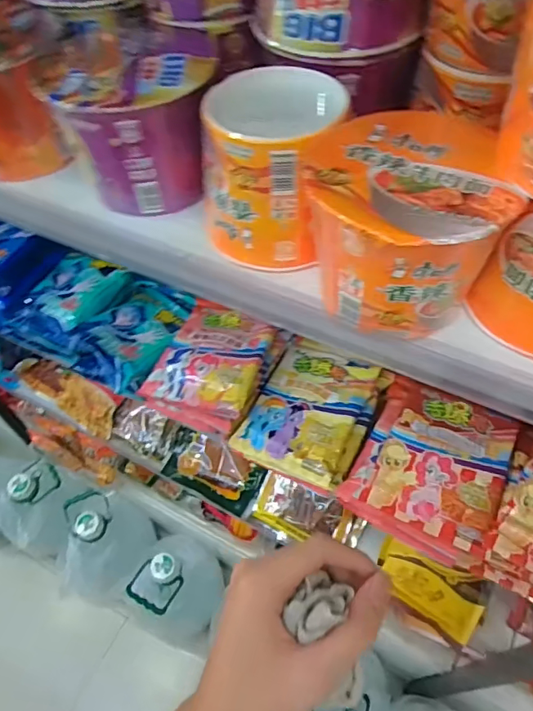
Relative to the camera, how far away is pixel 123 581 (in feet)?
3.990

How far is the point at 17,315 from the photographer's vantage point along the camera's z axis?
0.664 meters

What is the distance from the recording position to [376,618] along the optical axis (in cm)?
27.7

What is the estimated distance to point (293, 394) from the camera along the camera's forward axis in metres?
0.580

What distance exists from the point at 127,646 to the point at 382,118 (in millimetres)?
1622

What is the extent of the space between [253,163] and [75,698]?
1.796 metres

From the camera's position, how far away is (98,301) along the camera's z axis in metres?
0.664

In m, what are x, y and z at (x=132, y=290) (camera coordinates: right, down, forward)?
(-0.190, -0.092, 0.706)

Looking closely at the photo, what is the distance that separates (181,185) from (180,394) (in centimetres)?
23.2

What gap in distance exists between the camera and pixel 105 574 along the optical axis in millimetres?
1254

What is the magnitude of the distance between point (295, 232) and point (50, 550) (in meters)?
1.291

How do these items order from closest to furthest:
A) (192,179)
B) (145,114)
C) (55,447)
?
(145,114) < (192,179) < (55,447)

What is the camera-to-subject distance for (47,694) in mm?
1564

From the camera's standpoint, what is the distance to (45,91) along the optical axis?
0.370 m

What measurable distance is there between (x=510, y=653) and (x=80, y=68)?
2.827ft

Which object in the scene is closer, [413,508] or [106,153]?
[106,153]

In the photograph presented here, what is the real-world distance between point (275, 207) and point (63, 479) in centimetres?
112.9

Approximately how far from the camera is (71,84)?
1.211 feet

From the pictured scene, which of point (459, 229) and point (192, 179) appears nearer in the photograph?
point (459, 229)

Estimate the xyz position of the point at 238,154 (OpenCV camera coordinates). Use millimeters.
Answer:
(-19, -136, 337)

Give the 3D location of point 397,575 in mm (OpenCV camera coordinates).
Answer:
(206, 345, 783)

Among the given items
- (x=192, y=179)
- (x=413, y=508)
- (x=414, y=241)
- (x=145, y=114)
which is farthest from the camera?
(x=413, y=508)

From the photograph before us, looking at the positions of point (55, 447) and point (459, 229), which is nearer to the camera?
point (459, 229)
